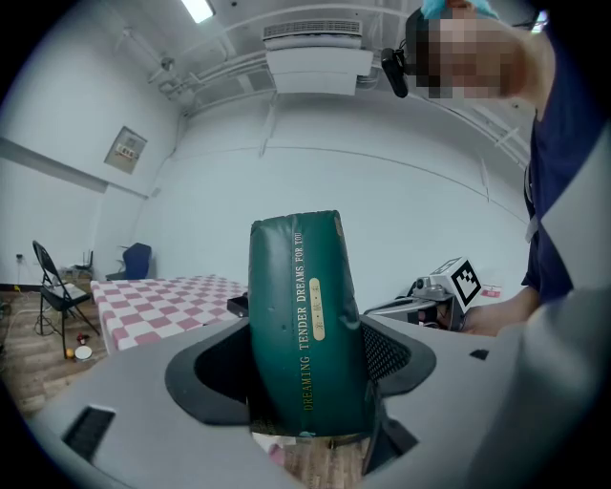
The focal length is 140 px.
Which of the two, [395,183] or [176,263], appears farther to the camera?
[176,263]

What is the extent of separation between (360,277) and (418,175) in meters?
1.105

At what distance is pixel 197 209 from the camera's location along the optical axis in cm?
138.9

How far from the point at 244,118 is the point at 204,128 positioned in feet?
2.552

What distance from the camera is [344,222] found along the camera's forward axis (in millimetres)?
1126

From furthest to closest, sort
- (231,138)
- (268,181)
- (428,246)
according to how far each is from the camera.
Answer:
(231,138) → (268,181) → (428,246)

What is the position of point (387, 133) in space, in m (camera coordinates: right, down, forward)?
(0.849, -1.162, 1.154)

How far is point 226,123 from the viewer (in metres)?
1.502

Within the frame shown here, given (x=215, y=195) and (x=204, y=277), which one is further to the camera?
(x=215, y=195)

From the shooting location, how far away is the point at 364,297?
1043 mm

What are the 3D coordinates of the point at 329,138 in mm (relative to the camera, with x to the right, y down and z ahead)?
(247, -1080, 1247)

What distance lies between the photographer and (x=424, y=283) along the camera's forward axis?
211 millimetres

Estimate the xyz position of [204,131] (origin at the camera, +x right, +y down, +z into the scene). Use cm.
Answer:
(-151.7, -172.0, 157.2)

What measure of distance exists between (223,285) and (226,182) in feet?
3.448

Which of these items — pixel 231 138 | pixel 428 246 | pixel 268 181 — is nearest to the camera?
pixel 428 246

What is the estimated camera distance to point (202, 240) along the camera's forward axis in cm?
132.8

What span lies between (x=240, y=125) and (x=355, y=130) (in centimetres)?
142.5

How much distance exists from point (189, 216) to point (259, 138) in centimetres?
120.6

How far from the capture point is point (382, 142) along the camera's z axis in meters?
1.151

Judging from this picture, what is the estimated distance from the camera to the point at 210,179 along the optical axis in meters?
1.410

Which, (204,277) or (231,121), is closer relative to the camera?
(204,277)

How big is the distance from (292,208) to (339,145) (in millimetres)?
776

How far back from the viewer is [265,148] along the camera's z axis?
133.1 centimetres
